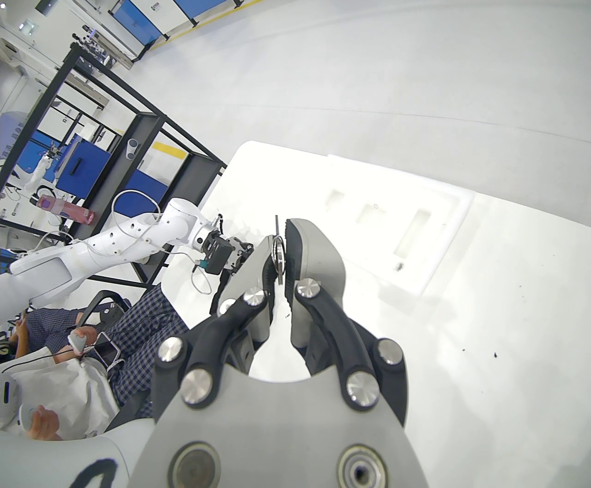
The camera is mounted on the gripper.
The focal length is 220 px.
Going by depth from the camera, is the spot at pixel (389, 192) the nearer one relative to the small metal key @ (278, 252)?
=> no
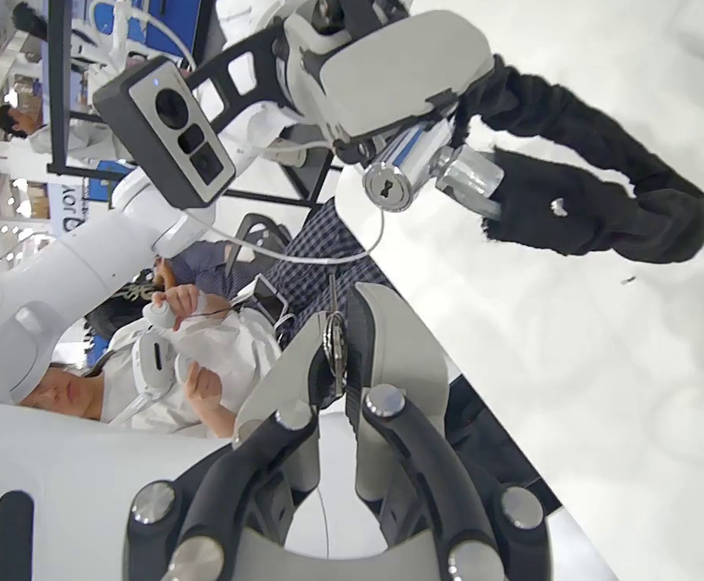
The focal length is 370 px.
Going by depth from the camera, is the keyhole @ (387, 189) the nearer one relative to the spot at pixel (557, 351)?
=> yes
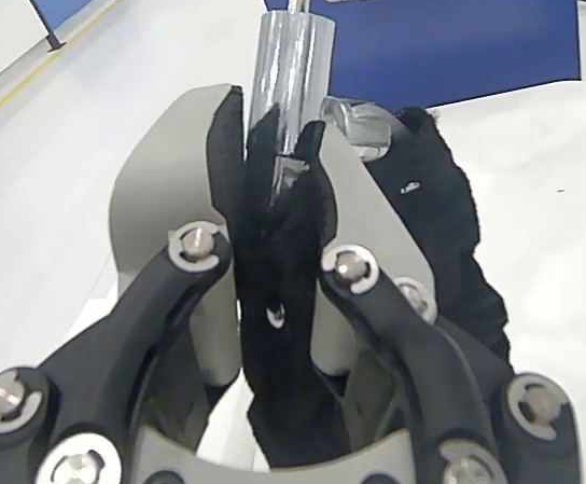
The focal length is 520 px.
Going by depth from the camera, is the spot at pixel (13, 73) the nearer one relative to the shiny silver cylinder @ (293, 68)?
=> no
